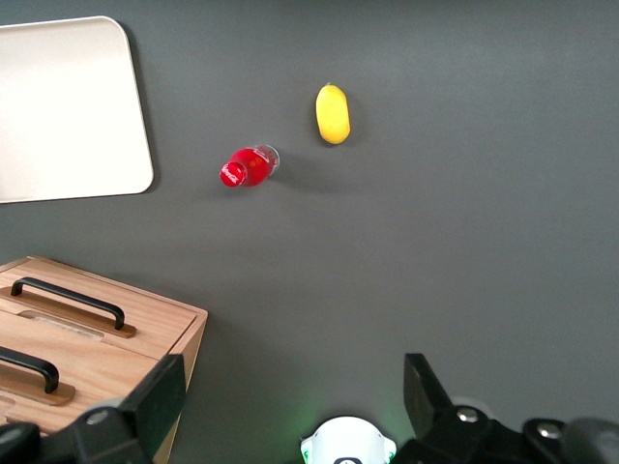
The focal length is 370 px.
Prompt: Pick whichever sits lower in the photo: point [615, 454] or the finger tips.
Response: Point [615, 454]

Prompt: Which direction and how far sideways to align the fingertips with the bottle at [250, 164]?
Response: Left by 0.073 meters

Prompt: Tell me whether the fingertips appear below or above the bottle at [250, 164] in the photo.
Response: Below

